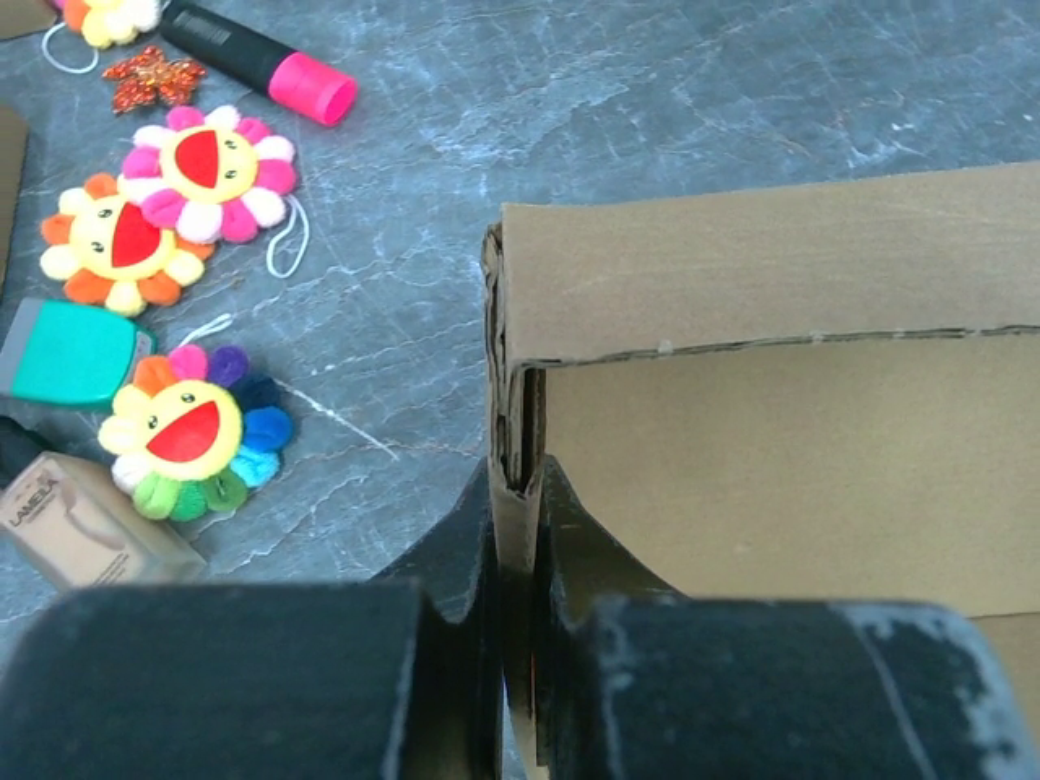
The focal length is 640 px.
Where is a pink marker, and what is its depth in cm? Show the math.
Location: (280, 72)
Opposite edges: (246, 83), (268, 38)
Apparent size = √((268 − 246)² + (83 − 38)²) = 50 px
Actual size ≈ 2.4 cm
Distance = focal length × actual size ÷ apparent size = 640 × 2.4 ÷ 50 = 30.7 cm
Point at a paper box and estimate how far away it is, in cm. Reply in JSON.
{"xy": [777, 382], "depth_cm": 16.5}
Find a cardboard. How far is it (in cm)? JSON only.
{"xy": [12, 171], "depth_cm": 29.6}
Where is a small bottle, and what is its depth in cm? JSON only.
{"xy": [70, 520], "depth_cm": 22.8}
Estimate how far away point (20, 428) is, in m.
0.25
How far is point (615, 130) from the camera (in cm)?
29.8
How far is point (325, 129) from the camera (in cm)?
30.3
